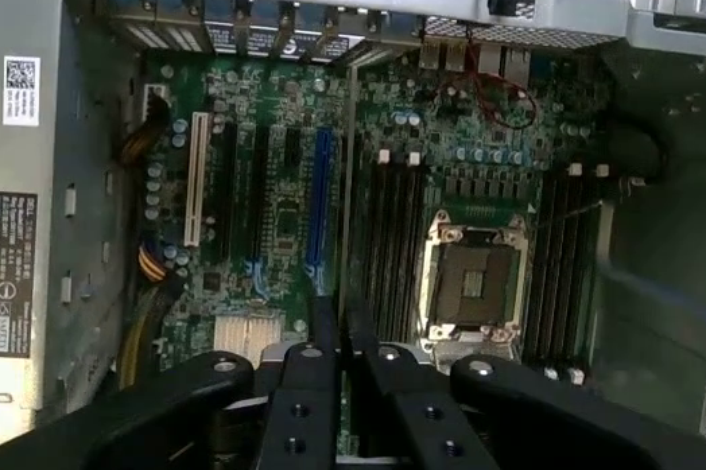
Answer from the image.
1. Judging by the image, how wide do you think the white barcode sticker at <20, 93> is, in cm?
1.3 cm
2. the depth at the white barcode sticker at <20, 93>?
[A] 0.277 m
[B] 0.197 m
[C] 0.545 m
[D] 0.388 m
[B]
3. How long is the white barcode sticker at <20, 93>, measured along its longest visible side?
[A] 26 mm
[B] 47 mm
[A]
